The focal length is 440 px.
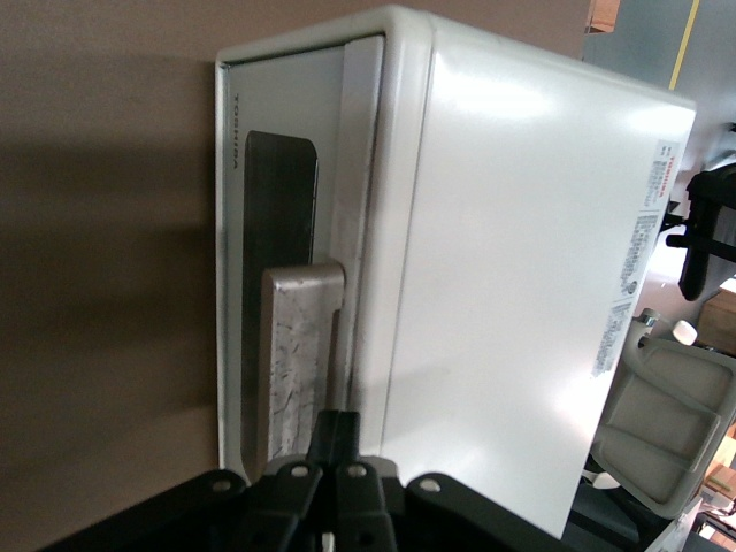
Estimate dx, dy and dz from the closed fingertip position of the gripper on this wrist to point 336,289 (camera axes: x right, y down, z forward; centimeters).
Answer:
(-0.3, -4.9, 0.1)

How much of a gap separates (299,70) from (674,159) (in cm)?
20.3

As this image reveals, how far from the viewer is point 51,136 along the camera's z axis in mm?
247

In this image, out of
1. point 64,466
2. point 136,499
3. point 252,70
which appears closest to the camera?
point 252,70

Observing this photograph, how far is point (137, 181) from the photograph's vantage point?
10.98 inches

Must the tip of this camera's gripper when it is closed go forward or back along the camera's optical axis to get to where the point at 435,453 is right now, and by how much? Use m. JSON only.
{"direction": "forward", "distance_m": 0.042}

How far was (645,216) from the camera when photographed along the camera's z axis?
0.788 ft

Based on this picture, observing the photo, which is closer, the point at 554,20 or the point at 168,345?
the point at 168,345

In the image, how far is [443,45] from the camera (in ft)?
0.43

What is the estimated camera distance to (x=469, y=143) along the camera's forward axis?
0.492ft

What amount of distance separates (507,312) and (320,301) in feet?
0.29

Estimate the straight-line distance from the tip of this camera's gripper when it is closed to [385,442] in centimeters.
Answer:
2.8

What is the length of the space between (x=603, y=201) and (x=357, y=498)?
0.18 meters

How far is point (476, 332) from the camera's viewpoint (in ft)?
0.61

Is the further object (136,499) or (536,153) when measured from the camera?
(136,499)

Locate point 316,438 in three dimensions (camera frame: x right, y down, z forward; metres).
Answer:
(-0.016, 0.047, 0.128)

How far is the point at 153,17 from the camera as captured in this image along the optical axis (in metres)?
0.26

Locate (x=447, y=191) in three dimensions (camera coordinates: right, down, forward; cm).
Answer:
(2.5, -2.9, 15.1)

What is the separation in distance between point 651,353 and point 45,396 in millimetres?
1485

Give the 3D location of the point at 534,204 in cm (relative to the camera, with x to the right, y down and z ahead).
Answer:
(6.6, -3.0, 18.0)

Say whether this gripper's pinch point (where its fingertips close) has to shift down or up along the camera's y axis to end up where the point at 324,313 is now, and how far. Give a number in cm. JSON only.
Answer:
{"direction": "up", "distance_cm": 4.0}

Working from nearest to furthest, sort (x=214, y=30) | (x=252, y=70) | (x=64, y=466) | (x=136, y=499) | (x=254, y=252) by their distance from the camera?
(x=252, y=70) → (x=254, y=252) → (x=214, y=30) → (x=64, y=466) → (x=136, y=499)

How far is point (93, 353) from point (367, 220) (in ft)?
0.82

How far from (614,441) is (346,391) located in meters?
1.43

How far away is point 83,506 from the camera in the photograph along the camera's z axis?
0.33 m

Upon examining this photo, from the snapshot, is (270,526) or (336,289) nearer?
(270,526)

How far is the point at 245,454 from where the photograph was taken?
0.994 ft
